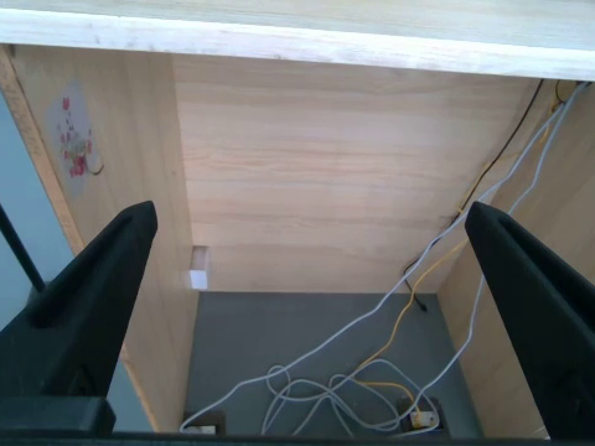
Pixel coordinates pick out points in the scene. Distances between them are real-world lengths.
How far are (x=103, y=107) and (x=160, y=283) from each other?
348 millimetres

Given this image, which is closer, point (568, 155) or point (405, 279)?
point (568, 155)

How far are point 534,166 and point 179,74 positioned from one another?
2.432 feet

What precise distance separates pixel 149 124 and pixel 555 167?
766 mm

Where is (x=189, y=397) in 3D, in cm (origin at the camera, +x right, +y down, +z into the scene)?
(-26.9, 43.6, 103.6)

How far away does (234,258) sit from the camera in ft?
3.668

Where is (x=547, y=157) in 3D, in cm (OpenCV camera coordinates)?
(50.6, -13.1, 87.6)

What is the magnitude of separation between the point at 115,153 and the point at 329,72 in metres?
0.470

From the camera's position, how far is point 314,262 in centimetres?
116.1

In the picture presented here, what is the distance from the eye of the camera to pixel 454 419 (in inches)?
42.59

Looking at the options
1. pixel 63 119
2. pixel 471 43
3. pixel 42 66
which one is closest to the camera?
pixel 471 43

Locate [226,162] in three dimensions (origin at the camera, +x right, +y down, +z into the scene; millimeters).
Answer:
(-151, -125, 901)

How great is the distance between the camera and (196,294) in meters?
1.164

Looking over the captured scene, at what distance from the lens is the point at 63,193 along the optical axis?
0.323 m

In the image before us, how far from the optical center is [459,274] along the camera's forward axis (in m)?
1.181

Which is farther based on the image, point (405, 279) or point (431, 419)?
point (405, 279)

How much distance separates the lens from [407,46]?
0.232 metres

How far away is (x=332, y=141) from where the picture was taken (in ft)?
2.922

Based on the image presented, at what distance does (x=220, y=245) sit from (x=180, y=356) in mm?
291

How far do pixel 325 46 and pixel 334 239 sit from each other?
890 mm

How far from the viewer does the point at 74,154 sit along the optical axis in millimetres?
343

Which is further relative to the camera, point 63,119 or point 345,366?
point 345,366

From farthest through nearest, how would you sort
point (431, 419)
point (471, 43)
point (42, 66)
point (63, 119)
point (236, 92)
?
point (431, 419) → point (236, 92) → point (63, 119) → point (42, 66) → point (471, 43)
